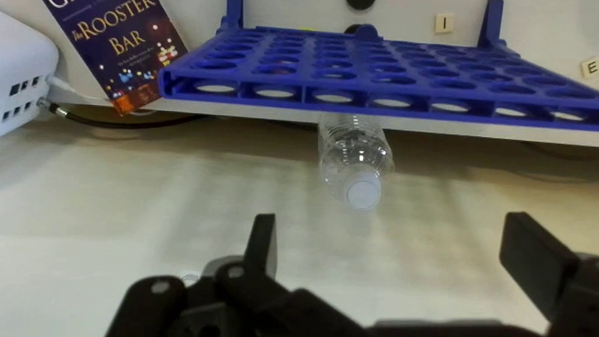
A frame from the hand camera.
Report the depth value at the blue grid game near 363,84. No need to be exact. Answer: 23 centimeters
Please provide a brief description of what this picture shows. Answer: The picture shows a black gripper in front of a pale surface, with a clear plastic bottle lying near a blue rack with round holes and a book at the upper left.
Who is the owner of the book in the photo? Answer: The photo cannot show this.
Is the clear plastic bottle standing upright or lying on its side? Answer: The clear plastic bottle is lying on its side.
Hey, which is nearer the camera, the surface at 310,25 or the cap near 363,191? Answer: the cap near 363,191
